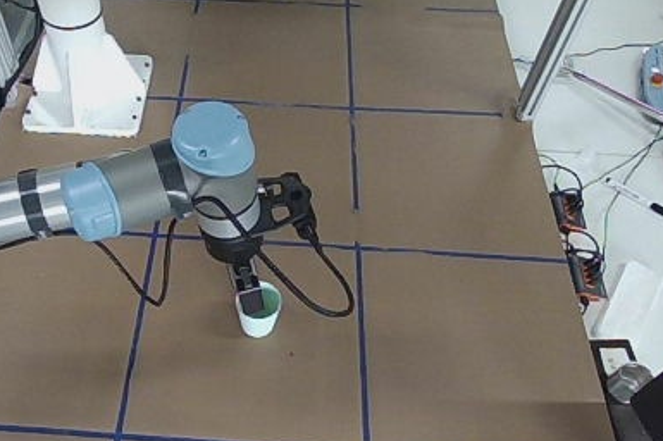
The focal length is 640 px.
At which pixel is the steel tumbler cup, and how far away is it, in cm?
(625, 381), 108.8 cm
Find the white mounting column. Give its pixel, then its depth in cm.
(80, 80), 136.0 cm
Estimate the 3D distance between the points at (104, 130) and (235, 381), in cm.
66.4
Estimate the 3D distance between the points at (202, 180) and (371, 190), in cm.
77.3
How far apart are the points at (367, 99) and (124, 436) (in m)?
0.941
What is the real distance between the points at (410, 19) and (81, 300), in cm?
113.3
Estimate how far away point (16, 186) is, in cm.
72.7
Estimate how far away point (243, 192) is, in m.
0.653
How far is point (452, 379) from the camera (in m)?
1.082
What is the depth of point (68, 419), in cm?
104.0
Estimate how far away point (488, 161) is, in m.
1.373
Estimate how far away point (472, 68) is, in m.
1.556
